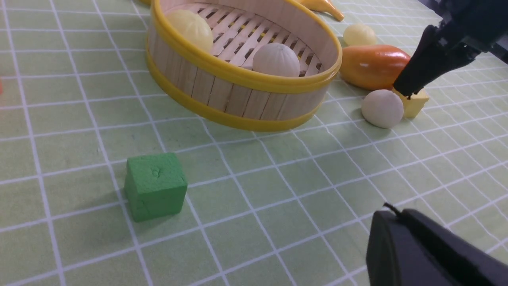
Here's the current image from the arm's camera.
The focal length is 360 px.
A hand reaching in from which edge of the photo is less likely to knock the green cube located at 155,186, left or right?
right
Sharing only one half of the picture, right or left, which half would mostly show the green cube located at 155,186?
left
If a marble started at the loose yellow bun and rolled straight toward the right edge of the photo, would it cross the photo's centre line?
no
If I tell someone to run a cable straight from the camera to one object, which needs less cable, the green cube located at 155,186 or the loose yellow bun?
the green cube
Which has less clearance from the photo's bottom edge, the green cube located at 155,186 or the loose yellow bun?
the green cube
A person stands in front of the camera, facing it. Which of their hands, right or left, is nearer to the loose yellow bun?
left
